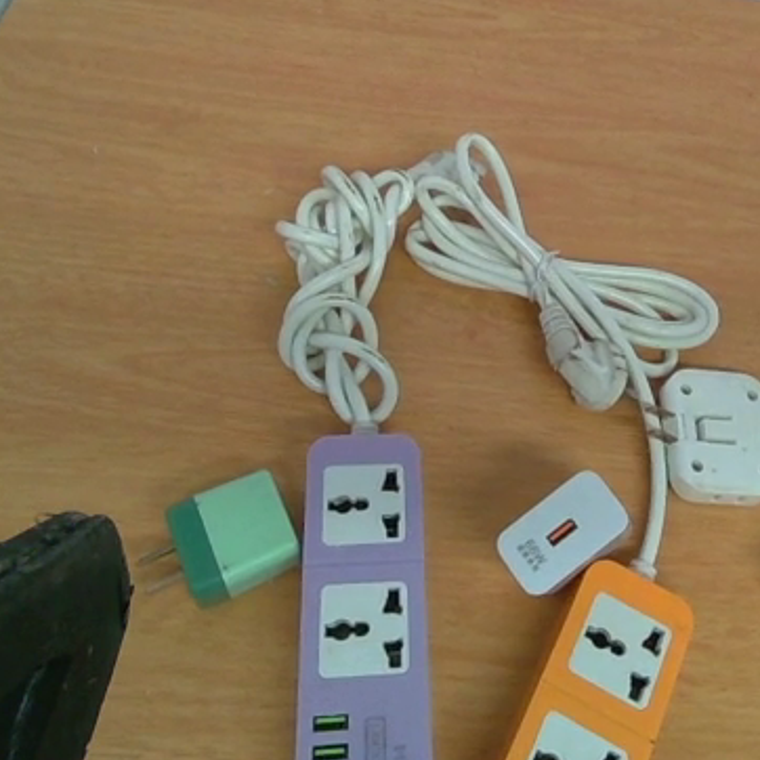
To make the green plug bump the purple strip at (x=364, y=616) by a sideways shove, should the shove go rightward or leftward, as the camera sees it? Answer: rightward
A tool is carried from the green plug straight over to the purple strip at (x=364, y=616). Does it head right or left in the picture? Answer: right
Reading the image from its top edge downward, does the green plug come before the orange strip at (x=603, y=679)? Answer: yes
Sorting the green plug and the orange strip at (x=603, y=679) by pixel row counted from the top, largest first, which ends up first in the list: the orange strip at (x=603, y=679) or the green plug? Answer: the orange strip
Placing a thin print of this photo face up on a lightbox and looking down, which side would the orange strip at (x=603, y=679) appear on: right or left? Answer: right
